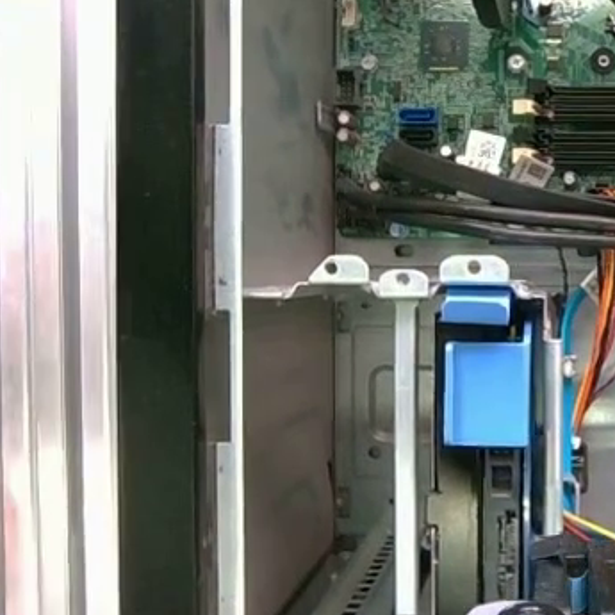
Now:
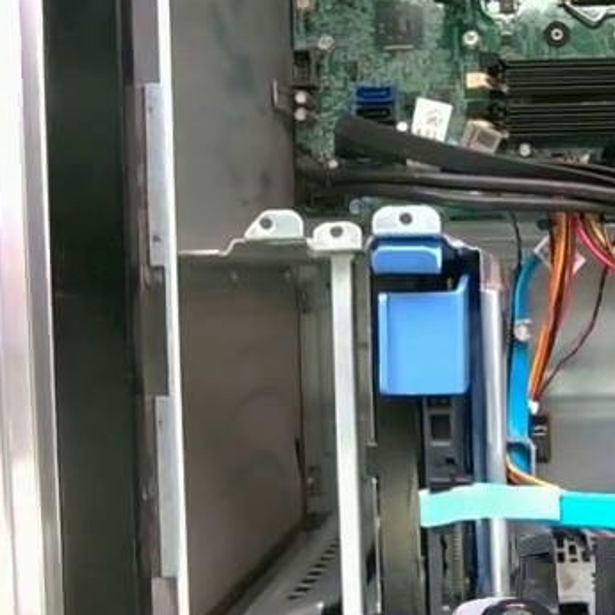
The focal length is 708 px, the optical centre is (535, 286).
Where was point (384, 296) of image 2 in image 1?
[450, 346]
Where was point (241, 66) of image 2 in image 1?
[290, 89]
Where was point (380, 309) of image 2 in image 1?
[446, 359]
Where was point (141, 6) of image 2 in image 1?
[214, 46]
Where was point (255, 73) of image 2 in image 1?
[302, 95]
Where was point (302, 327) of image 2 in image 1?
[337, 346]
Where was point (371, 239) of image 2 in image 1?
[437, 287]
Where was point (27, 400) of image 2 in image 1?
[58, 411]
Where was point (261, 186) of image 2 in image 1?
[303, 209]
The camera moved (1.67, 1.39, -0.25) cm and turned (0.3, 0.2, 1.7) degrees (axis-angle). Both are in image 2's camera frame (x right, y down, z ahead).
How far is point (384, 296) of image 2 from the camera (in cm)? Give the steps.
Match in image 1: (450, 346)
Lens distortion: small
Corrected for the turn = (450, 346) rotated by (-0.3, -0.2, -1.7) degrees = (449, 352)
Parallax in x = 449 - 384 = 65 px
Pixels from centre = 449 - 535 = -86 px
Depth = (focal length * move right - pixels from centre * move ahead) / parallax = (708 * 1.67 - (-86) * (-0.25)) / 65 = (1182.36 - 21.5) / 65 = 1160.86 / 65 = 17.9 cm
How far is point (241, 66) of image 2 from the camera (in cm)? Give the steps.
Match in image 1: (290, 89)
Lens distortion: small
Corrected for the turn = (290, 89) rotated by (-0.3, -0.2, -1.7) degrees = (282, 100)
Parallax in x = 282 - 241 = 41 px
Pixels from centre = 282 - 535 = -253 px
Depth = (focal length * move right - pixels from centre * move ahead) / parallax = (708 * 1.67 - (-253) * (-0.25)) / 41 = (1182.36 - 63.25) / 41 = 1119.11 / 41 = 27.3 cm
